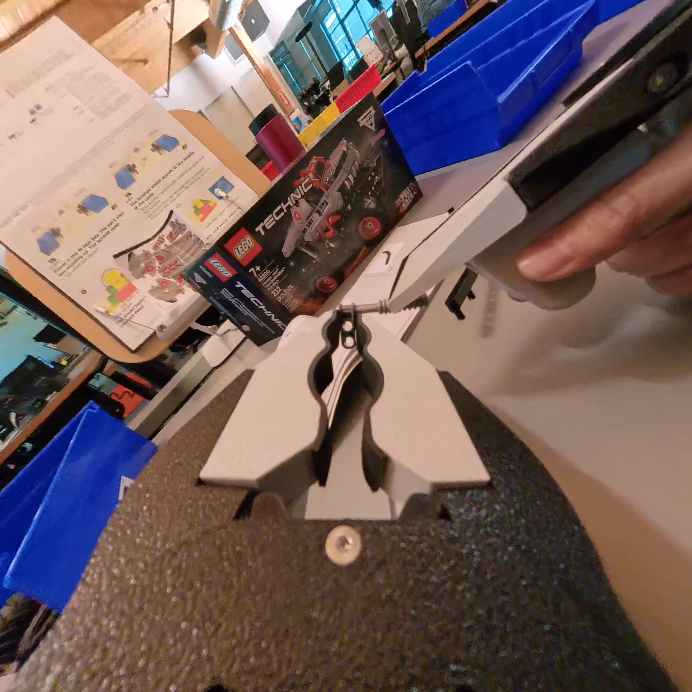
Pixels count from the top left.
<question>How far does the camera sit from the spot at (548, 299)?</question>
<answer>0.116m</answer>
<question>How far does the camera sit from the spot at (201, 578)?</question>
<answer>0.046m</answer>
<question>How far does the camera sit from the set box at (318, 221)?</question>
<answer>0.355m</answer>
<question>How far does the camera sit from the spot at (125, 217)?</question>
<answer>0.405m</answer>
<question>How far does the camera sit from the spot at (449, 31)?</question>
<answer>2.318m</answer>
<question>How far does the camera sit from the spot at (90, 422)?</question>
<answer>0.340m</answer>
